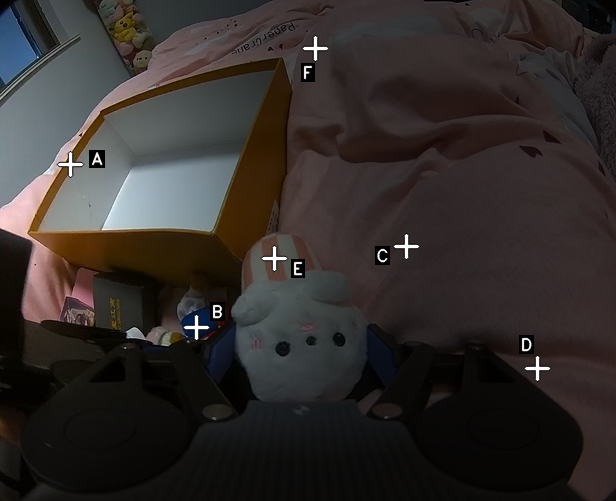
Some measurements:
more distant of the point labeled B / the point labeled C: the point labeled B
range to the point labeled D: 67 millimeters
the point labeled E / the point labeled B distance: 120 millimeters
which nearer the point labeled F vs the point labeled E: the point labeled E
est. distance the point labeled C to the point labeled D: 94 millimeters
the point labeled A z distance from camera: 283 millimeters
